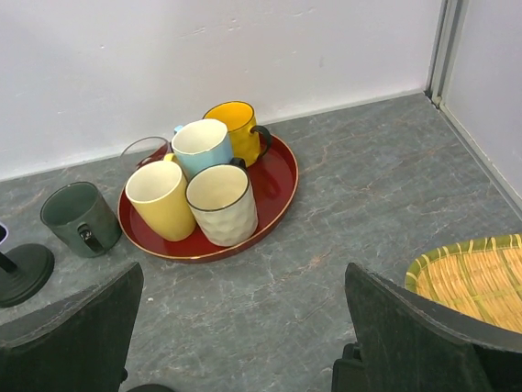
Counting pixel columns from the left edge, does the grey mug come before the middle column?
yes

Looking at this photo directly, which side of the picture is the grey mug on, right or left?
left

